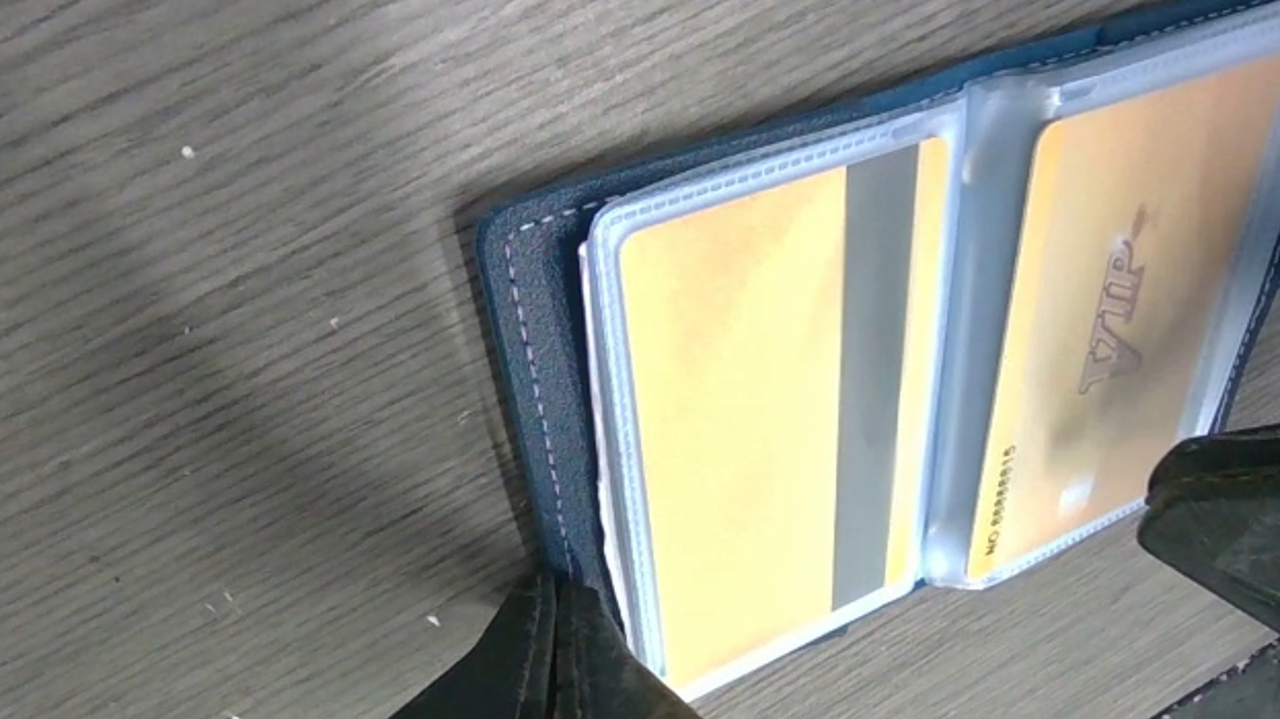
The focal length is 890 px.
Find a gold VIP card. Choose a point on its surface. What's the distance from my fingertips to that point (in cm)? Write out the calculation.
Where the fingertips would meet: at (547, 599), depth ≈ 14.9 cm
Gold VIP card: at (1145, 163), depth ≈ 13.8 cm
Ahead = object depth - fingertip depth = 13.8 - 14.9 = -1.1 cm
Right of the fingertips ≈ 9.4 cm
Down from the fingertips ≈ -7.0 cm
Total distance = √(ahead² + right² + down²) = √((-1.1)² + 9.4² + (-7.0)²) = 11.8 cm
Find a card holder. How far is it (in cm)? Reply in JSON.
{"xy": [763, 374], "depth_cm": 13.5}
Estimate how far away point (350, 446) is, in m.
0.126
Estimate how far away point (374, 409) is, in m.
0.124
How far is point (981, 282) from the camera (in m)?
0.140
